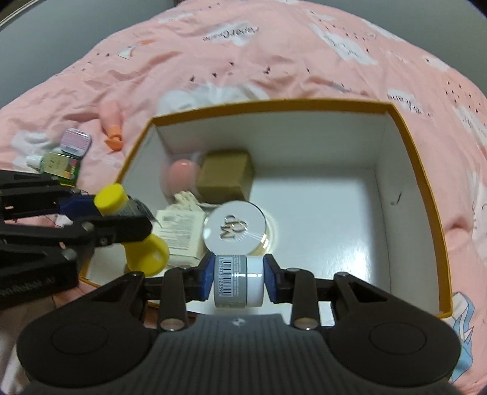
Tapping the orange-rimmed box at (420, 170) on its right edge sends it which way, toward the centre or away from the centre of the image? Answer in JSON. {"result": "toward the centre"}
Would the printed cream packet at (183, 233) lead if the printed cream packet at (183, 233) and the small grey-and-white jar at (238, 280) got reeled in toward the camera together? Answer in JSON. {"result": "no"}
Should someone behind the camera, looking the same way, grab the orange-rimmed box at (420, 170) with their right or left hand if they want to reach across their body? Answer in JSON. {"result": "left"}
